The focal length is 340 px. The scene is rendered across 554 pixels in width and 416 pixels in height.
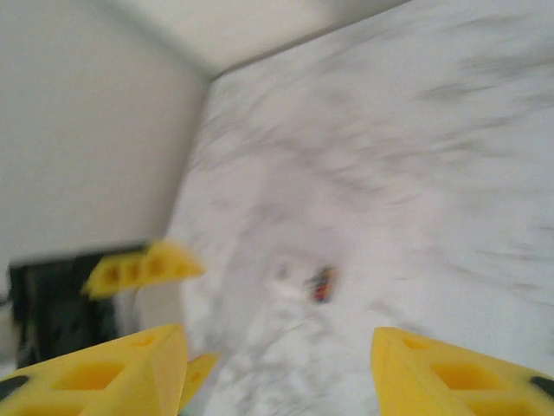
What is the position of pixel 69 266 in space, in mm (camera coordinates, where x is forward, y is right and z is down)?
(185, -114, 30)

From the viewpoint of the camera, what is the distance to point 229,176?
27.15 inches

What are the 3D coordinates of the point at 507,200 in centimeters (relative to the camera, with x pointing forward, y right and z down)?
(33.8, 23.1, -1.0)

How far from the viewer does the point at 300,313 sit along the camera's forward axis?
1.541 feet

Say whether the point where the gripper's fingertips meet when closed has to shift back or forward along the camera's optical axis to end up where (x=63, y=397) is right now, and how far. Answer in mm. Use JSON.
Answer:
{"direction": "back", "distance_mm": 35}

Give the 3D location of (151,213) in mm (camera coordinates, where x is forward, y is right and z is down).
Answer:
(828, -304, 7)

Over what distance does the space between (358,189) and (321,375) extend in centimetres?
24.4

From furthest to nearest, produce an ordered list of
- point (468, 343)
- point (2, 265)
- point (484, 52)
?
point (2, 265), point (484, 52), point (468, 343)

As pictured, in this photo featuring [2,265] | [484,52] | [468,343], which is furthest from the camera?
[2,265]

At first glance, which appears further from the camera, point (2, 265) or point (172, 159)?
point (172, 159)

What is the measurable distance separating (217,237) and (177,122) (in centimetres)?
37.3

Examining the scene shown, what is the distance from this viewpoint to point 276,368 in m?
0.469

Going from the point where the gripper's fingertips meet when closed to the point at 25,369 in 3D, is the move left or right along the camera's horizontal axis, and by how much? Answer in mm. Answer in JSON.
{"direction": "left", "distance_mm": 50}

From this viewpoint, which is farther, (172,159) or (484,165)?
(172,159)

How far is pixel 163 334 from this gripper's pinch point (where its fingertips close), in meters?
0.031

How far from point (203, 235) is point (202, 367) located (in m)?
0.496

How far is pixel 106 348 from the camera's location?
0.245 ft

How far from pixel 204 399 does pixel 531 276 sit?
48.7 centimetres

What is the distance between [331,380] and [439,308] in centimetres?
15.5

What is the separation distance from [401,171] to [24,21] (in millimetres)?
731

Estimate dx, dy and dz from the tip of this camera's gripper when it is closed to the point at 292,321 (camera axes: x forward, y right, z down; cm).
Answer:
(38.1, 2.1, 11.9)

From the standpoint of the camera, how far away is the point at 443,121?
40.9cm

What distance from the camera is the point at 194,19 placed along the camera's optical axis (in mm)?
706

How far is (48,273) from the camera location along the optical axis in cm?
18.5

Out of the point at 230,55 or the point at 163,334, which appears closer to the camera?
the point at 163,334

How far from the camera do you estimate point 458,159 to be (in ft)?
1.262

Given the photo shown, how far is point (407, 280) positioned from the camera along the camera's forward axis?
1.256 ft
